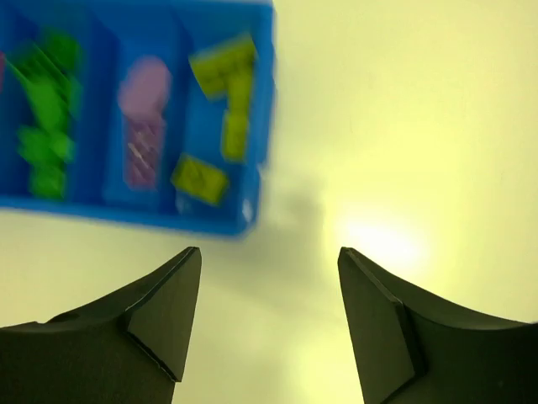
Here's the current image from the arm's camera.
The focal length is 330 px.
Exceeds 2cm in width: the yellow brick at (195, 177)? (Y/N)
Y
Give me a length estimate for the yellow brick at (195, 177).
Approximately 5.3cm.
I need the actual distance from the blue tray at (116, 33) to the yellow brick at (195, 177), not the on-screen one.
Around 15.8cm, point to point.
